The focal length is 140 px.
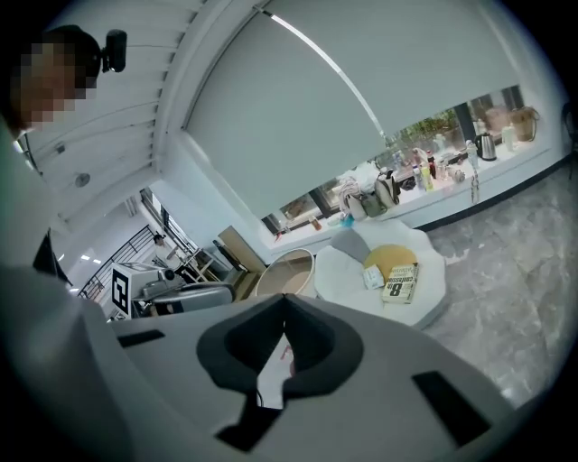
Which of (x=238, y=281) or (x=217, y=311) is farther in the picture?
(x=238, y=281)

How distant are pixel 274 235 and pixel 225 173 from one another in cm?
114.2

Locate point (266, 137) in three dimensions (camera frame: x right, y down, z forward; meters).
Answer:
(-0.212, -0.906, 1.211)

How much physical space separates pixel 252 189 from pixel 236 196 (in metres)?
0.322

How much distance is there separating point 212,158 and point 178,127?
76.3 centimetres

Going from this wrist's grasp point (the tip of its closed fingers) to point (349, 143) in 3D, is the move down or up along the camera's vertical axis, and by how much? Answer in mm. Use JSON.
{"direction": "up", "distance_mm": 763}

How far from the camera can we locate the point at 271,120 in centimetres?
108.9

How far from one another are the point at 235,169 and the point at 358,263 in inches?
66.86

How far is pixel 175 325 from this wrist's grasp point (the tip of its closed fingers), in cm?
7.7

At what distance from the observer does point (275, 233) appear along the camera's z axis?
209.0 cm

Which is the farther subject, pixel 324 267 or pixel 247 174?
pixel 247 174

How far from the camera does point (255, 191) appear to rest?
5.488 feet

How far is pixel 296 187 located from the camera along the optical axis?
55.98 inches

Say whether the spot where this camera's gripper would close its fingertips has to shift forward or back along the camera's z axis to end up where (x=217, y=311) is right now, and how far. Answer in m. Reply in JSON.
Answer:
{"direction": "back", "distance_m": 0.035}

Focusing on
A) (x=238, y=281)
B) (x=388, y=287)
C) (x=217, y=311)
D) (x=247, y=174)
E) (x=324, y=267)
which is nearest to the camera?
(x=217, y=311)

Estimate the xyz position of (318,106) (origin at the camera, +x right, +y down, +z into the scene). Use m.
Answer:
(0.249, -1.002, 0.882)

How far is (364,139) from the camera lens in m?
0.908

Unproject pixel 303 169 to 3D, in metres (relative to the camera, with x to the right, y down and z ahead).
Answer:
(0.157, -0.580, 1.277)

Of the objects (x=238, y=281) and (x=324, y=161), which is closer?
(x=324, y=161)

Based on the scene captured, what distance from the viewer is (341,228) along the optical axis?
1235 millimetres

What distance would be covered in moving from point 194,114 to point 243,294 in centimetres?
272.6

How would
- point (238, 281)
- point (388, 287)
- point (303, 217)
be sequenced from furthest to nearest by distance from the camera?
point (238, 281) > point (303, 217) > point (388, 287)

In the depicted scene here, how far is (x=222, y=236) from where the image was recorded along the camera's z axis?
232.8cm

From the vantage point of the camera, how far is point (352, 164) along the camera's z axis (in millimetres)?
1070

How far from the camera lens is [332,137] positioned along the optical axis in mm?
1002

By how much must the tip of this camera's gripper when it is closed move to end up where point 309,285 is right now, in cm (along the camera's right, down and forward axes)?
(15.4, 34.6, 78.3)

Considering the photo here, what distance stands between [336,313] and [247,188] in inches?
71.08
